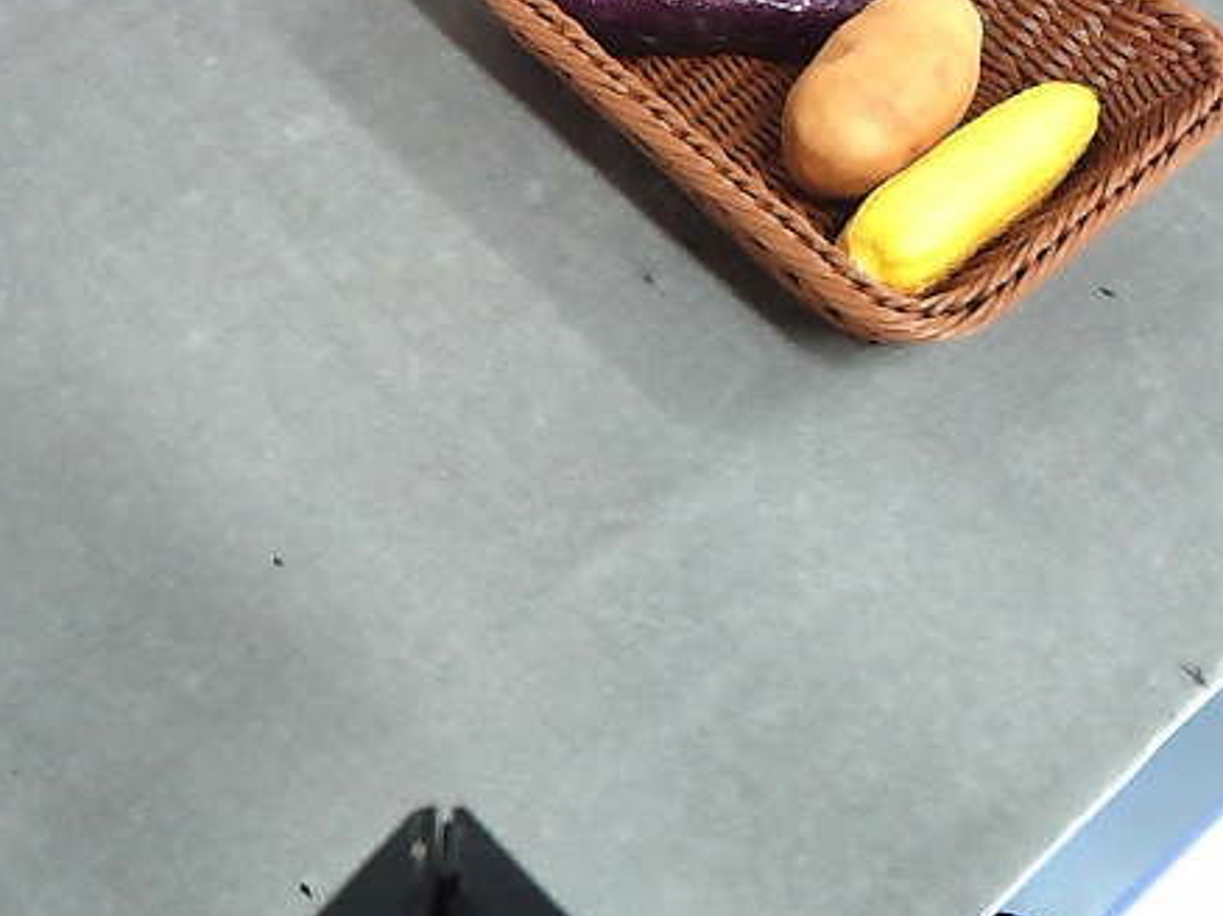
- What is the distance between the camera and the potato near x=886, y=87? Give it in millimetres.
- 483 millimetres
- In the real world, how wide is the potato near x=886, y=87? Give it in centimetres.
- 6.1 centimetres
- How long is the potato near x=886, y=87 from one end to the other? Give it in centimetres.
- 9.3 centimetres
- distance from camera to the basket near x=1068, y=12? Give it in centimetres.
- 51.3 centimetres
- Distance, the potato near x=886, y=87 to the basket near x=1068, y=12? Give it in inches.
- 3.9 inches
